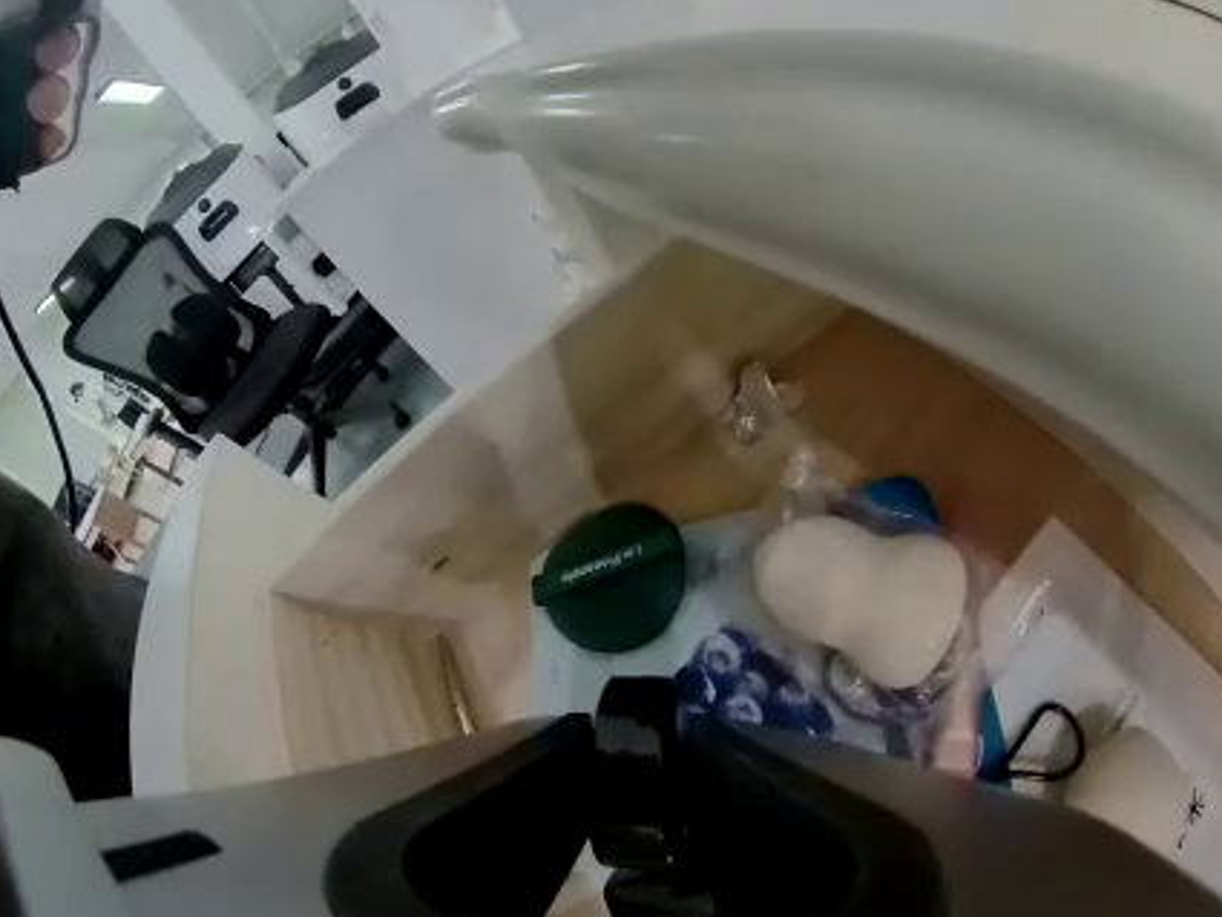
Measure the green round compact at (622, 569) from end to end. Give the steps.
Physical size ≈ 5.3 cm
Opposite edges: (569, 641), (664, 514)
Size in the image = √((664 − 569)² + (641 − 514)²) = 159 px
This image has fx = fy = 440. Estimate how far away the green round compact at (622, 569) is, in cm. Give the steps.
Depth = focal length × physical size ÷ size in the image = 440 × 5.3 ÷ 159 = 14.7 cm
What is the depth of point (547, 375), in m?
0.12
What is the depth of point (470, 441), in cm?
12.4
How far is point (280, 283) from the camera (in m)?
1.06
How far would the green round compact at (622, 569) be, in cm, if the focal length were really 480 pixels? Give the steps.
Depth = focal length × physical size ÷ size in the image = 480 × 5.3 ÷ 159 = 16.0 cm
